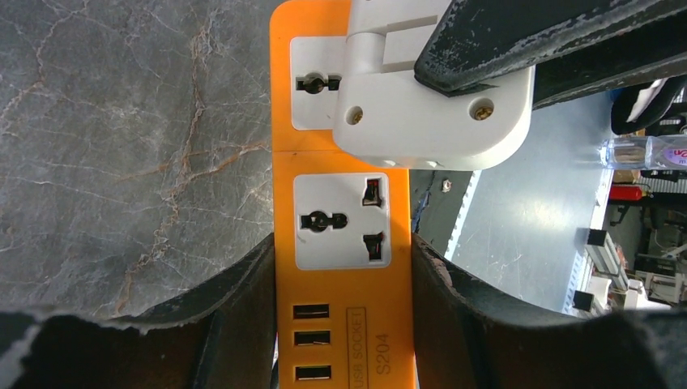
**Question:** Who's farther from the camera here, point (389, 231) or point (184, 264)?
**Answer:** point (184, 264)

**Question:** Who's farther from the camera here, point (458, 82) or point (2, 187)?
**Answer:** point (2, 187)

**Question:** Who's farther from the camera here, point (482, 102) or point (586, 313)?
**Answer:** point (586, 313)

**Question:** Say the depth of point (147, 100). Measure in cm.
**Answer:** 15

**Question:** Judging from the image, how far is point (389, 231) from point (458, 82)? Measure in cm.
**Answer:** 5

